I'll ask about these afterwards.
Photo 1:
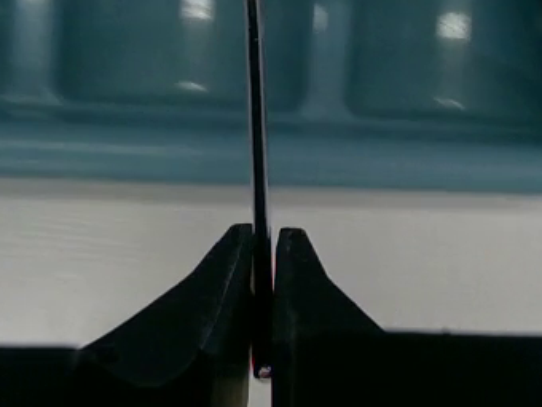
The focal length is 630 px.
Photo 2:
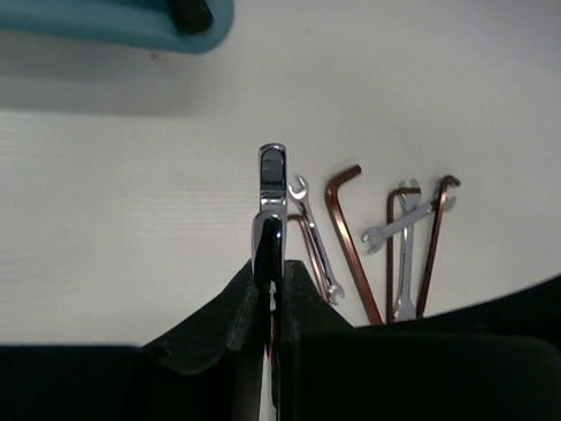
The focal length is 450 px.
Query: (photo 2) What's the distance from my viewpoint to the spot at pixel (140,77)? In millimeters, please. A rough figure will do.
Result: 321 millimetres
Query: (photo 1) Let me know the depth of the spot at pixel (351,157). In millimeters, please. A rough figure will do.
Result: 230 millimetres
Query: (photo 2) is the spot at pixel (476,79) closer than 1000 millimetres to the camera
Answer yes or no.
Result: yes
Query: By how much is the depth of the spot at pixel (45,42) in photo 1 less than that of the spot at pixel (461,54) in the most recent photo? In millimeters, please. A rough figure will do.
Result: 267 millimetres
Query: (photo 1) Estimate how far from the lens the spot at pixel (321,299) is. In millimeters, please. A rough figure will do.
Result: 99 millimetres
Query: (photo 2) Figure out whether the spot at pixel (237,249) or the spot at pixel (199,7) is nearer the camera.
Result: the spot at pixel (199,7)
